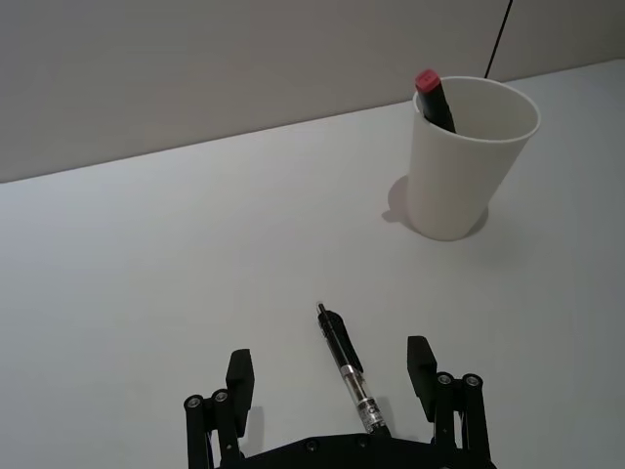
Q1. What distance is the pen holder seen at (x=460, y=172) from the camera at? Measure in mm. No need to be exact. Just the number.
A1. 263

Q2. Now determine: the spot at pixel (x=60, y=84) or the spot at pixel (x=342, y=359), which is farther from the camera?
A2. spot at pixel (x=60, y=84)

Q3. Is the spot at pixel (x=326, y=28) further back in the scene than the spot at pixel (x=5, y=267)? (Y/N)
A3. Y

Q4. depth from camera for the spot at pixel (x=317, y=213)
Measure in mm. No need to be exact. Just the number.
A4. 347

Q5. Tell me the distance from the viewpoint to the spot at pixel (x=116, y=149). Measure in mm. No need to be exact. Just the number.
A5. 394

Q6. Tell me how far it is between the spot at pixel (x=326, y=28) and the pen holder seen at (x=460, y=172). Measure in mm. No need to be exact. Just the number.
A6. 226

Q7. Checking: how far is the spot at pixel (x=556, y=285) from my camera right now? Measure in mm. No need to be exact. Just the number.
A7. 304

